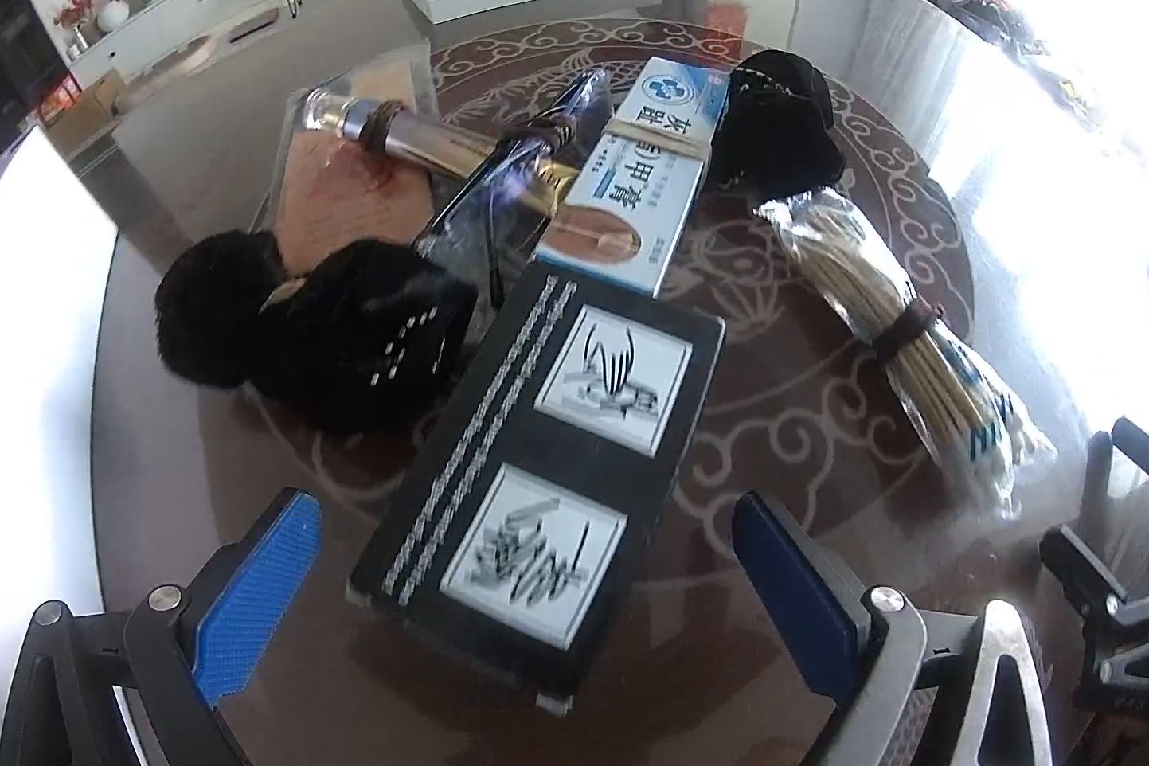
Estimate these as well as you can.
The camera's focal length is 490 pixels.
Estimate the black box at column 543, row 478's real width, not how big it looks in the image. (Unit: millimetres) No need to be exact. 56
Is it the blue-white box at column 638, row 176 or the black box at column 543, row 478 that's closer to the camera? black box
